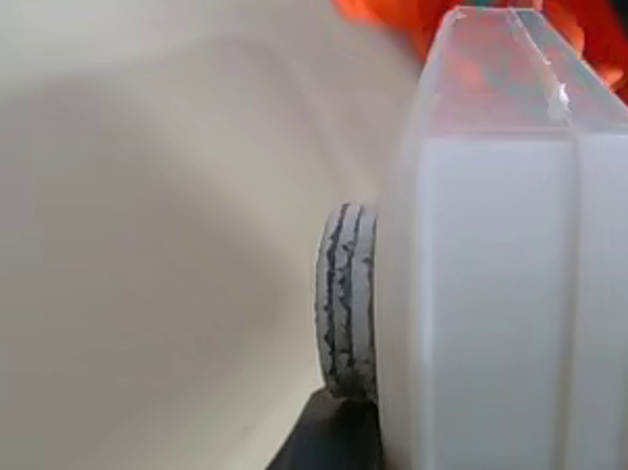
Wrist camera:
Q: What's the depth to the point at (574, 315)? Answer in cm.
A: 5.9
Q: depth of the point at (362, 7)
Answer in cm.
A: 34.1
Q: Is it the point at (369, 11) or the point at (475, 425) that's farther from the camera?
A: point at (369, 11)
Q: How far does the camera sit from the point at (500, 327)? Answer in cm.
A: 6.0
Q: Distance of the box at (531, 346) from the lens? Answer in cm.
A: 6.0
